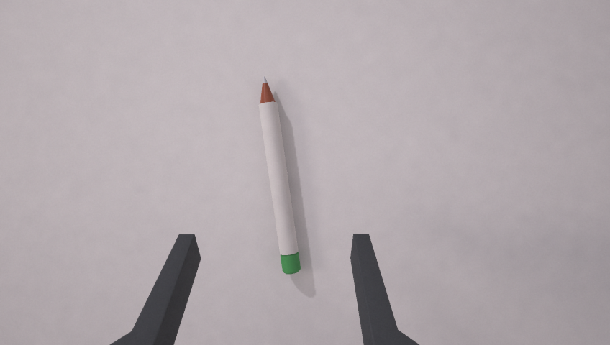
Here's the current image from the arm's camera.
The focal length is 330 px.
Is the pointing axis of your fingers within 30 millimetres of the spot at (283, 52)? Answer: No
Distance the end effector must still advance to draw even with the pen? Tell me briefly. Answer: Close to 50 millimetres.
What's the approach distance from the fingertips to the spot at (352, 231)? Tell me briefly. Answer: The spot at (352, 231) is 40 millimetres ahead.
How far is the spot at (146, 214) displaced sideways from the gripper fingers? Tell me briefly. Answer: Close to 77 millimetres to the left.
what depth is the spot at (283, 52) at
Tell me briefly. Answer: Roughly 175 millimetres from the viewpoint.
